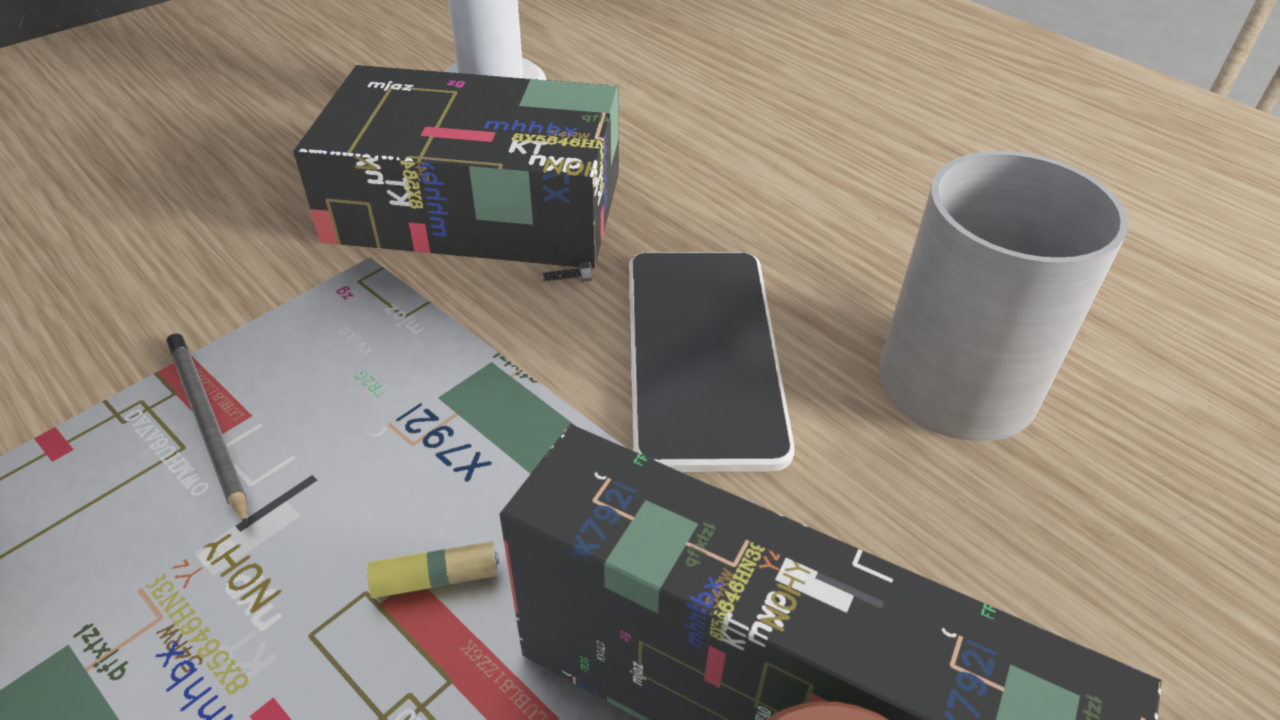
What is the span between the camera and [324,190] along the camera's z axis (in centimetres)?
49.3

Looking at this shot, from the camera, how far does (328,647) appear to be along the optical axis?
346 millimetres

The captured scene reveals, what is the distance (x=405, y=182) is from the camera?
0.482 meters

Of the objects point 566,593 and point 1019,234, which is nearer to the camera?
point 566,593

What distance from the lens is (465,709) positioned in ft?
1.081

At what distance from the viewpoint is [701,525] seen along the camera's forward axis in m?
0.275

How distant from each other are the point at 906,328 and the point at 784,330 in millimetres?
78

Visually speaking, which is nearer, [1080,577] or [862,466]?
[1080,577]

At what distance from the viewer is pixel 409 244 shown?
0.513 metres

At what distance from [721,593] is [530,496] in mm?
67

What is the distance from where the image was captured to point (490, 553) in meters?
0.360

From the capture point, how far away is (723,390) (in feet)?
1.420

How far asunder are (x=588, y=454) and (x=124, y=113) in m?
0.510

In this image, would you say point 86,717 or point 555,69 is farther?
point 555,69

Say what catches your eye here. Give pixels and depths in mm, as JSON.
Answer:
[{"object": "pen", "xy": [208, 426], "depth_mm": 412}, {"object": "bolt", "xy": [570, 273], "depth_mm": 497}]

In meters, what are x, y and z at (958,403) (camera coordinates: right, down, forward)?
(0.145, 0.020, 0.410)

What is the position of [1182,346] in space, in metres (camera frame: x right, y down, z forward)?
(0.285, -0.007, 0.473)

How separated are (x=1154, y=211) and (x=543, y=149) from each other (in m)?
0.380
